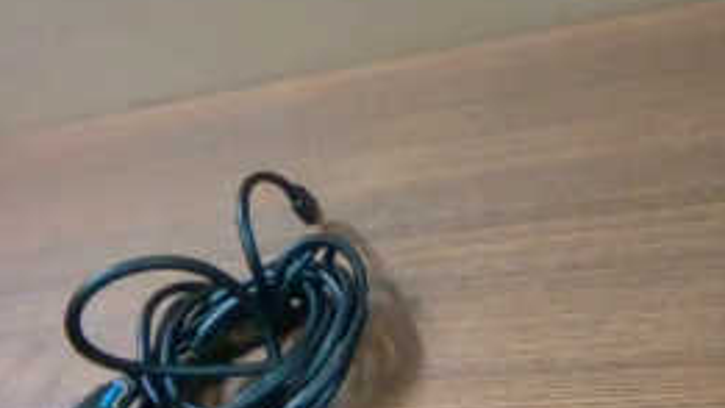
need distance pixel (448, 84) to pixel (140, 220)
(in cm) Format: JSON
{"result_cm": 21.2}
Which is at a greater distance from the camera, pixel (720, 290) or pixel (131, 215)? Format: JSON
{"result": "pixel (131, 215)"}
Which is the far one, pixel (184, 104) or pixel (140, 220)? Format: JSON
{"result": "pixel (184, 104)"}
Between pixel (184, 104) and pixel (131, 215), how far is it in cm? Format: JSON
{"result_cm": 16.5}
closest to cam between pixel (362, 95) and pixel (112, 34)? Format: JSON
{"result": "pixel (362, 95)"}
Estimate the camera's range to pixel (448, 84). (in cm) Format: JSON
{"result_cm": 60.4}
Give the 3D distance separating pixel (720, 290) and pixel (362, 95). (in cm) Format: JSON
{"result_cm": 35.2}
